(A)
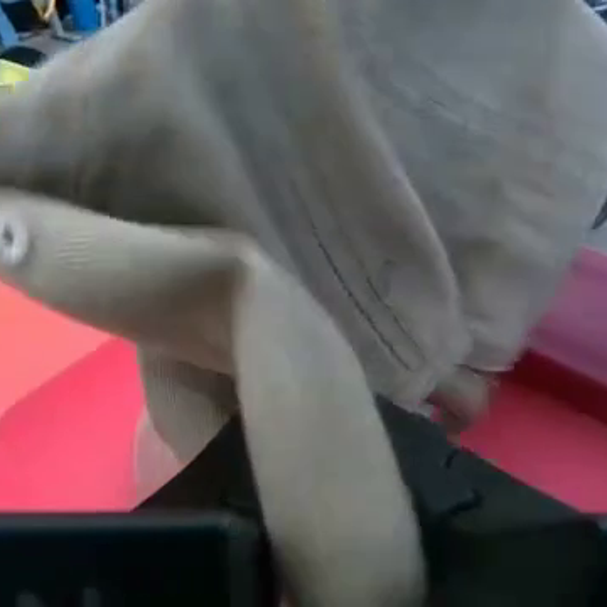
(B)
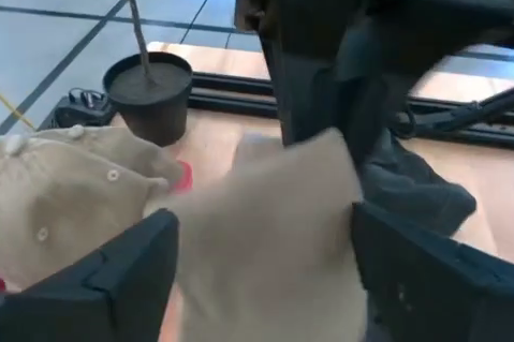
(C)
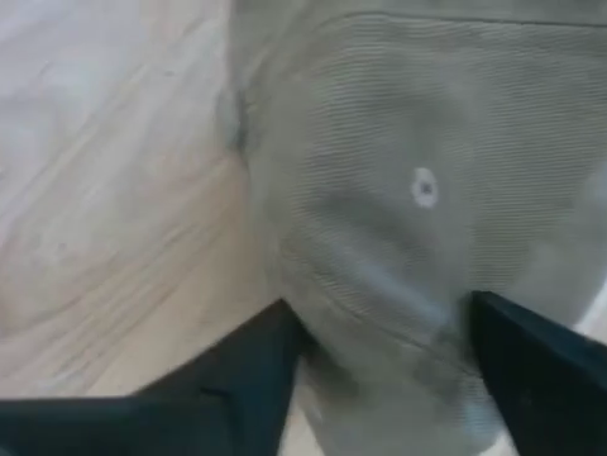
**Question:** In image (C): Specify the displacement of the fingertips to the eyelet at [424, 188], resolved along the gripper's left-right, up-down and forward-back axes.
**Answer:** Right by 11 mm, then up by 30 mm, then forward by 8 mm

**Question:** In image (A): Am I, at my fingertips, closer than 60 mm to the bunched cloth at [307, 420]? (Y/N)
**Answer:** Y

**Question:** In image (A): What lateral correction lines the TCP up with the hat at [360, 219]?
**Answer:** Right by 11 mm

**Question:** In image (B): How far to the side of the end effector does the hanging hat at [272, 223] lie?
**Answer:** Right by 3 mm

